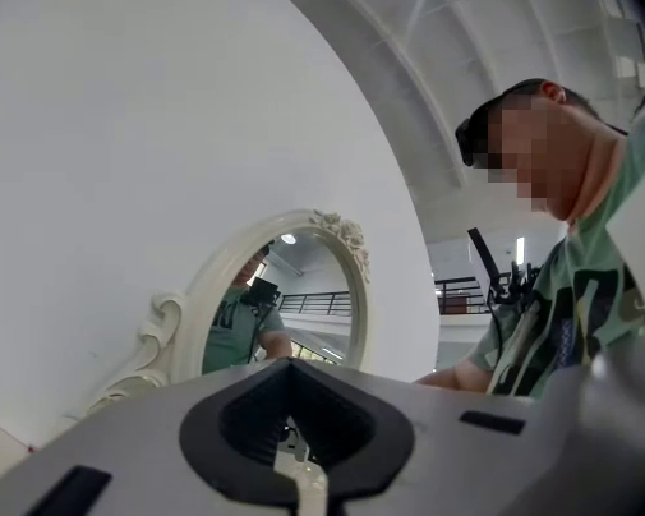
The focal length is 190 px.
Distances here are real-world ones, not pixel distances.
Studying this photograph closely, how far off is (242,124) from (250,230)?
0.296 meters

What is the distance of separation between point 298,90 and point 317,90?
19.3cm

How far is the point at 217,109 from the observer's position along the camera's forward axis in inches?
14.14

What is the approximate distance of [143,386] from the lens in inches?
6.77

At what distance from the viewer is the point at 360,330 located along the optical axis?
1.996 ft

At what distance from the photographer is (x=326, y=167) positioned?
641 mm

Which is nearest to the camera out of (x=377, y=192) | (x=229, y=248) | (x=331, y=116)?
(x=229, y=248)

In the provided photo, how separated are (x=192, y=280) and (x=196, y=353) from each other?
12.3 cm

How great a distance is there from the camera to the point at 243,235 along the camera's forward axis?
34.5cm

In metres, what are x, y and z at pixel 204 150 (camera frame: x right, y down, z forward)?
(-0.237, -0.231, 0.325)

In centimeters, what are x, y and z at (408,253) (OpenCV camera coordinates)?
(51.8, -2.8, 114.7)

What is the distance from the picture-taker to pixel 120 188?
204 mm

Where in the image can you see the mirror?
(281, 308)

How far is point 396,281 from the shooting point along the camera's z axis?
91.3cm

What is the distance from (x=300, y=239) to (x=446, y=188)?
17.635 ft

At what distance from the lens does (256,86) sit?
0.468m

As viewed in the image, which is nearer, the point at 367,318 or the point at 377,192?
the point at 367,318

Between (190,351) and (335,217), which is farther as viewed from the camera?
(335,217)
